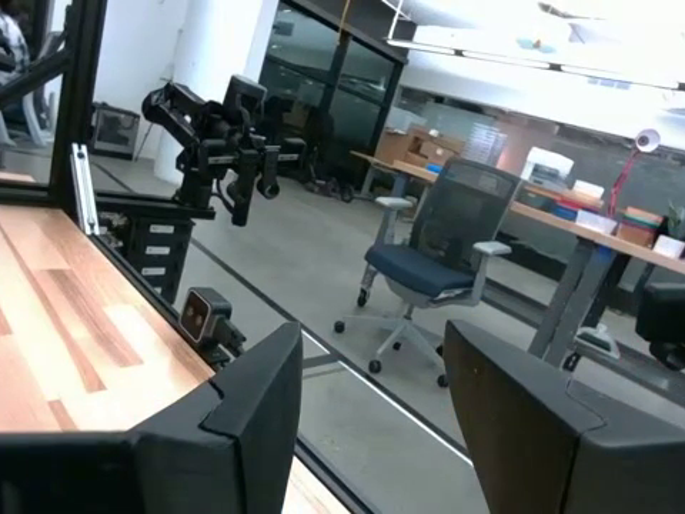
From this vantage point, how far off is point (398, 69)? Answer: 568.7 centimetres.
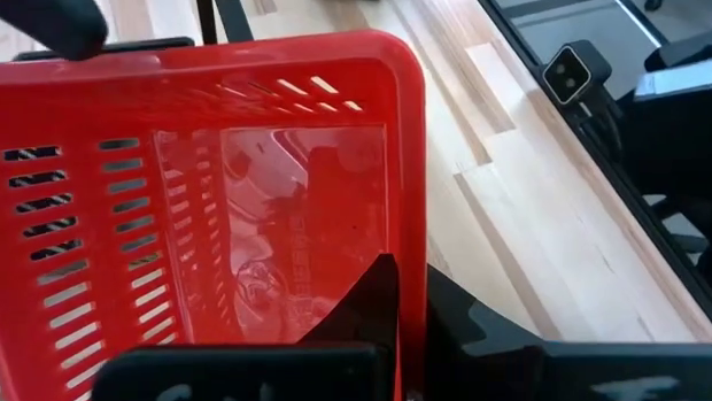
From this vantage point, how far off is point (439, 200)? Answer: 33.2 centimetres.
